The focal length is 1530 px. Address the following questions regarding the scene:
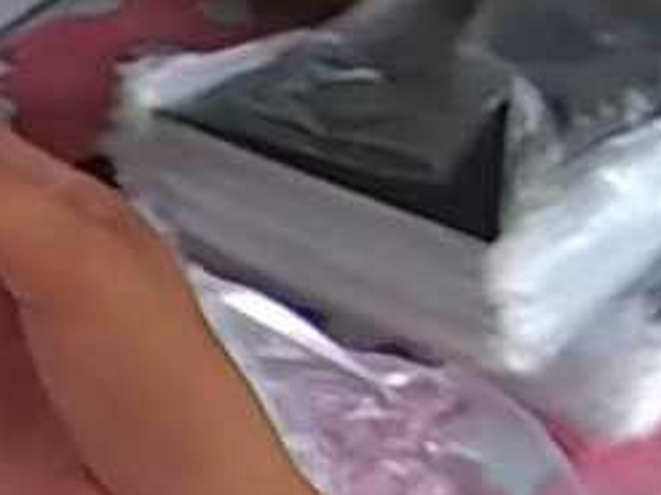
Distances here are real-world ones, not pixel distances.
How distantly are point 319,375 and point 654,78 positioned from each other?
275 millimetres

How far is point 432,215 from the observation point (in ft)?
2.767

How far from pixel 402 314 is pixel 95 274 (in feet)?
1.913

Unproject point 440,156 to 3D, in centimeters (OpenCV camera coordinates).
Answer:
(6.3, -5.2, 88.4)

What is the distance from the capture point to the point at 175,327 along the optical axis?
1.071 ft

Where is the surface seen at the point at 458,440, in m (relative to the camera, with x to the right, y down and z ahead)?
(0.073, 0.110, 0.871)

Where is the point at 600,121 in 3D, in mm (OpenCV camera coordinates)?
(158, -73, 896)

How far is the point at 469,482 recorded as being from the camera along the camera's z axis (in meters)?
0.851

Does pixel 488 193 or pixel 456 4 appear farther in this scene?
pixel 456 4

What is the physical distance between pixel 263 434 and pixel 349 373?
0.513 meters

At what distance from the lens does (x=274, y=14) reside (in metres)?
1.441

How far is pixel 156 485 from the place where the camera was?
1.033 feet

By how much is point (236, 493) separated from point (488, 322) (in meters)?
0.530

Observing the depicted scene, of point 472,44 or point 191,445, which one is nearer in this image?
point 191,445

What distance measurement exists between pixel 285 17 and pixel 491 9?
0.402m

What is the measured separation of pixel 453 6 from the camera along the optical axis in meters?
1.085

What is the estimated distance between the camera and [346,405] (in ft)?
2.799

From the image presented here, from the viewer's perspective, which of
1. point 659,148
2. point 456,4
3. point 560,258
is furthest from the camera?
point 456,4

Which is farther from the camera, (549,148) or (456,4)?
(456,4)

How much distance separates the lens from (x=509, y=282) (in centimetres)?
82.6

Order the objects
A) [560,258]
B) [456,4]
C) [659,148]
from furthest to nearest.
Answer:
[456,4]
[659,148]
[560,258]

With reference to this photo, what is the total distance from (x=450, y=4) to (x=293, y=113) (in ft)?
0.603

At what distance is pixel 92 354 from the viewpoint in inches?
12.27
